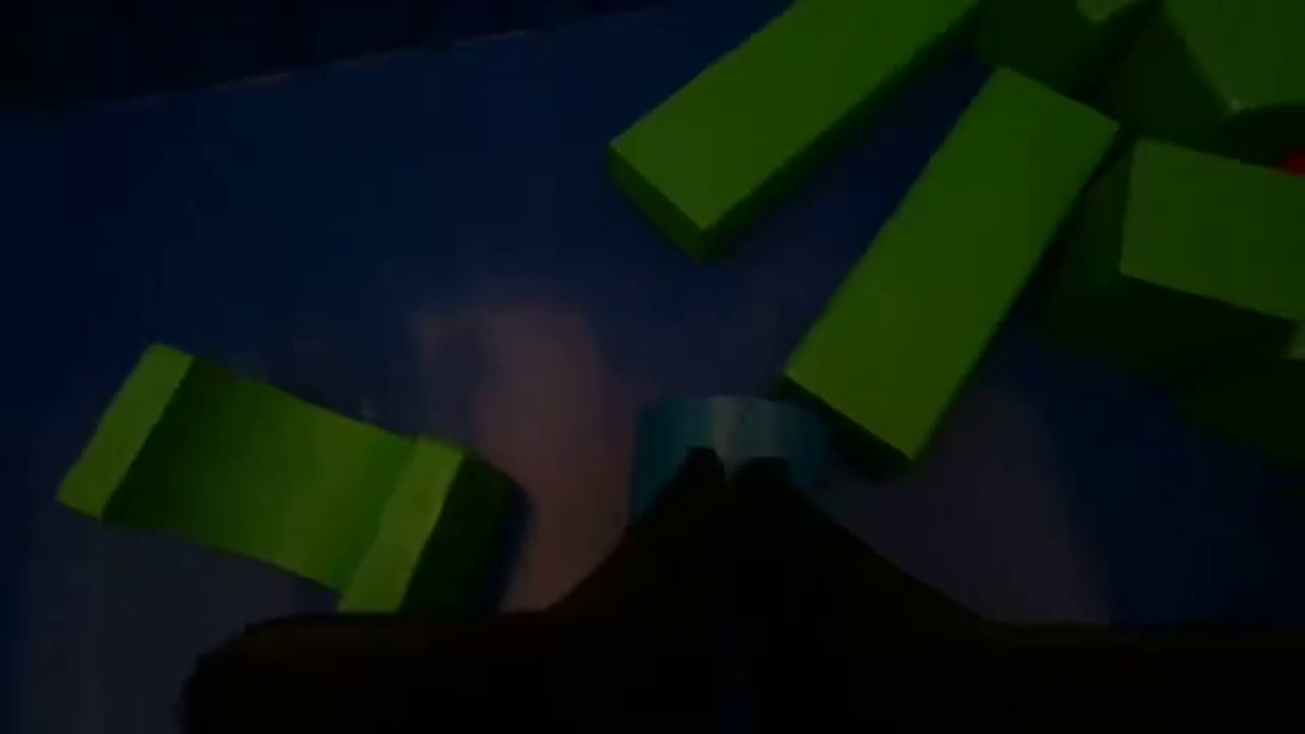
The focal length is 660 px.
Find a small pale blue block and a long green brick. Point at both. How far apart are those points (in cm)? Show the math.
Small pale blue block: at (726, 437), depth ≈ 10.3 cm
Long green brick: at (955, 259), depth ≈ 11.3 cm
Offset across the image ≈ 5.0 cm
Depth offset = 11.3 - 10.3 = 1.0 cm
Total distance = √(offset across the image² + depth offset²) = √(5.0² + 1.0²) = 5.1 cm
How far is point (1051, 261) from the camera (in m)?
0.13
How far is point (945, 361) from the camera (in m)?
0.11
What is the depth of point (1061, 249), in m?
0.13
